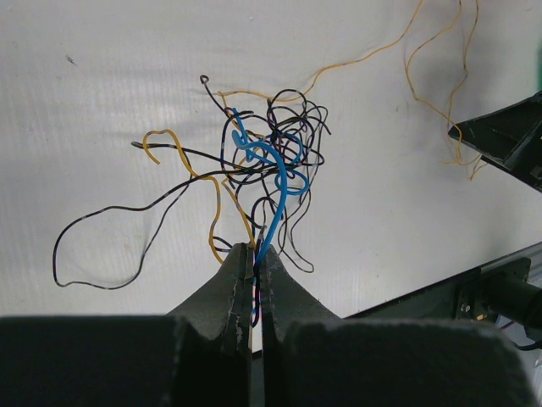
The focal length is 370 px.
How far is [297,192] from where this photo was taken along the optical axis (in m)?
0.35

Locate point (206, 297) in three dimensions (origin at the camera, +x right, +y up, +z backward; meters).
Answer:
(-0.016, -0.023, -0.090)

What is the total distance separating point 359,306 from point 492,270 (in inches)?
11.06

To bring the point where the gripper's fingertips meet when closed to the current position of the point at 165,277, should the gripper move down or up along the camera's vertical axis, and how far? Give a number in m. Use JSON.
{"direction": "down", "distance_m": 0.043}

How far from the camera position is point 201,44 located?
275 millimetres

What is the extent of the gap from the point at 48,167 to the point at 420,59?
0.36m

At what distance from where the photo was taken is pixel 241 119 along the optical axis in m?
0.30

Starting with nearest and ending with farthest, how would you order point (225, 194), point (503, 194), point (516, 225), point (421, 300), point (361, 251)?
1. point (225, 194)
2. point (361, 251)
3. point (421, 300)
4. point (503, 194)
5. point (516, 225)

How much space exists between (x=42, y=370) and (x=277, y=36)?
31.4 cm

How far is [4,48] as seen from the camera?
0.22 m

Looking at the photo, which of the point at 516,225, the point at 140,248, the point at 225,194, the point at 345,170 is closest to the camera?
the point at 140,248

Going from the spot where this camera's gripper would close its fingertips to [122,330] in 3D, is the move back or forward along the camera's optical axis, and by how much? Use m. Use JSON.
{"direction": "back", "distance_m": 0.116}

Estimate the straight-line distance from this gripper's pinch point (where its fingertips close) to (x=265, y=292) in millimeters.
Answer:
56

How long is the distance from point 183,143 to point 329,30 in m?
0.17

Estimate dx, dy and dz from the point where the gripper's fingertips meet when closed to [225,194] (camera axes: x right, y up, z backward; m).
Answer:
(-0.033, 0.027, -0.167)

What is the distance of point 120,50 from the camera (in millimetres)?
248

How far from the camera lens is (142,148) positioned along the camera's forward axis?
0.890 feet

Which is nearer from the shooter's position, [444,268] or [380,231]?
[380,231]

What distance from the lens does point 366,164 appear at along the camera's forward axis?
0.39 m

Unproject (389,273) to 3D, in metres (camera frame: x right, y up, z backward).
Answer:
(0.143, -0.085, -0.455)

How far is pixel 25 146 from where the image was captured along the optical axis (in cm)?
23.3

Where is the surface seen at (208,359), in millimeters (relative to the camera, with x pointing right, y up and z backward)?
(-8, -19, -46)

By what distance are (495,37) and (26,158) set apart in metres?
0.51

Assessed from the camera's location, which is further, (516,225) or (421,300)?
(516,225)

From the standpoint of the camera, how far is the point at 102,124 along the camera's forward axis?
0.25 metres

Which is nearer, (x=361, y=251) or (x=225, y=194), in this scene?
(x=225, y=194)

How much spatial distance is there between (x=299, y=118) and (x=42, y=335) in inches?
12.53
